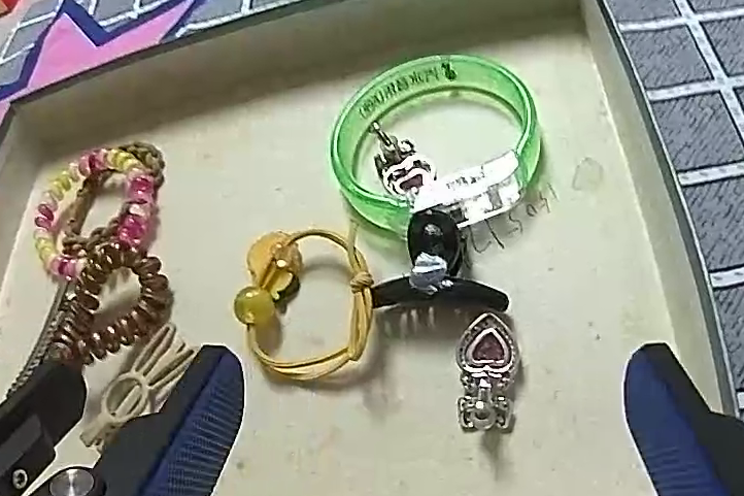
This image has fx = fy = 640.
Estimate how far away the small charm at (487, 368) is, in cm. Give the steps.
Physical size ≈ 3.4 cm
Edge pixels: (486, 312), (490, 429)
Apparent size = √((490 - 486)² + (429 - 312)²) = 117 px
Depth = focal length · physical size / apparent size = 640 · 3.4 / 117 = 18.6 cm
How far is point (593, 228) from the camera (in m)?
0.20
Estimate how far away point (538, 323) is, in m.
0.19
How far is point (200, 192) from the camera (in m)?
0.25
